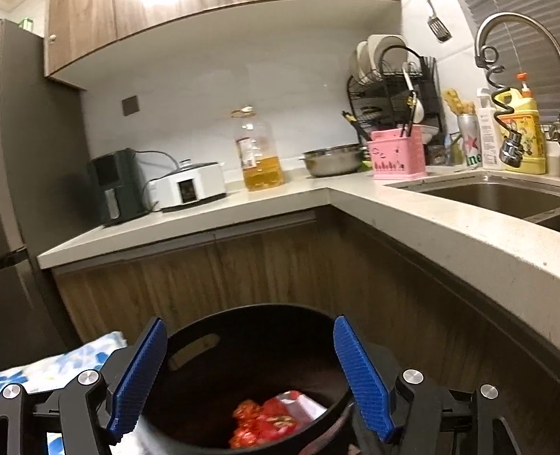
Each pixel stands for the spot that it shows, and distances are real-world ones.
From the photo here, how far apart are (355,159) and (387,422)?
1134 millimetres

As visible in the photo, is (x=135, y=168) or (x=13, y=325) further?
(x=135, y=168)

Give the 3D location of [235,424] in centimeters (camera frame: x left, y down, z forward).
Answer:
(6.3, 30.3, 36.6)

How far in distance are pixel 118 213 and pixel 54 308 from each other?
1.491 feet

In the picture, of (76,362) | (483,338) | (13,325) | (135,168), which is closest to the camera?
(483,338)

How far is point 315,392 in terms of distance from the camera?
0.359m

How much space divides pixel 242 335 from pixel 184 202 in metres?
0.724

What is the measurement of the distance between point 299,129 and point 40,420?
1.365 m

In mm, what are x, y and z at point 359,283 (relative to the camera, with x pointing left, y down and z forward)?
(-213, 145, 740)

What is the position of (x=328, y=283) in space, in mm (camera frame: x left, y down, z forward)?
(-150, 169, 864)

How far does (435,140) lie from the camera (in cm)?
95.9

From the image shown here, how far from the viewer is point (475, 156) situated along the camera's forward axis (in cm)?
75.3

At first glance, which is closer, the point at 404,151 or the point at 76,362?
the point at 76,362

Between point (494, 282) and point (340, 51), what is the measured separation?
140.2 cm

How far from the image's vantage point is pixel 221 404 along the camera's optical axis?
0.361 metres

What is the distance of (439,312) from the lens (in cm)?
34.2

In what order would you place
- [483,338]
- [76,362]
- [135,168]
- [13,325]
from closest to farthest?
[483,338] < [76,362] < [13,325] < [135,168]

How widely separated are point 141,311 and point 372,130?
1233mm

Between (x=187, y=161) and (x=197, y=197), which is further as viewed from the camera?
(x=187, y=161)

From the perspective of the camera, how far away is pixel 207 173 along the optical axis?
1.026 meters

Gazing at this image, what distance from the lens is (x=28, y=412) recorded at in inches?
1.77

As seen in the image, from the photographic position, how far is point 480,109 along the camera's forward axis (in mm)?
660

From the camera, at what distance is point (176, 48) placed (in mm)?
1078
